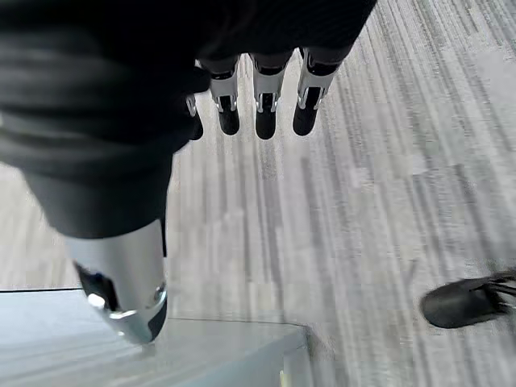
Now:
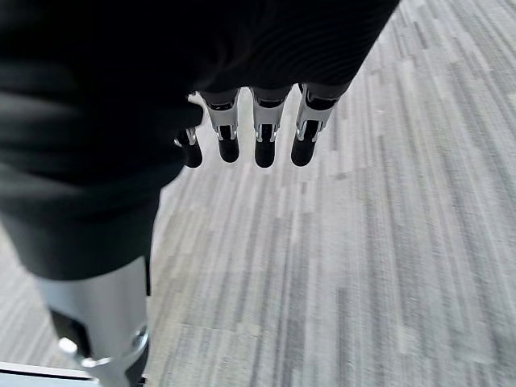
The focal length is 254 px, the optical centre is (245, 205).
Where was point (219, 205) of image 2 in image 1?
hidden
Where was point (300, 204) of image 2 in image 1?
hidden
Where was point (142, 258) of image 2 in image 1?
on the gripper
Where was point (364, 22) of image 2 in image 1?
on the gripper
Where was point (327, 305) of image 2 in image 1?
[304, 175]
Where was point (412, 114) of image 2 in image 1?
out of view
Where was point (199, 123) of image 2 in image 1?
on the gripper
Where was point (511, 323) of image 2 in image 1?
[457, 142]
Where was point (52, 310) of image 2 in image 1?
on the gripper
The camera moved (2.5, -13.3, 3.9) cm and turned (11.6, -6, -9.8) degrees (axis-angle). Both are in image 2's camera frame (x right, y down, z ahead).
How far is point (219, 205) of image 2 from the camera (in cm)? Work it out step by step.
Match in image 1: hidden, so can't triangulate
Estimated depth ≈ 87.6 cm
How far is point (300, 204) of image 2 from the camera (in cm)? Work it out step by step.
Match in image 1: hidden, so can't triangulate
Estimated depth ≈ 70.2 cm
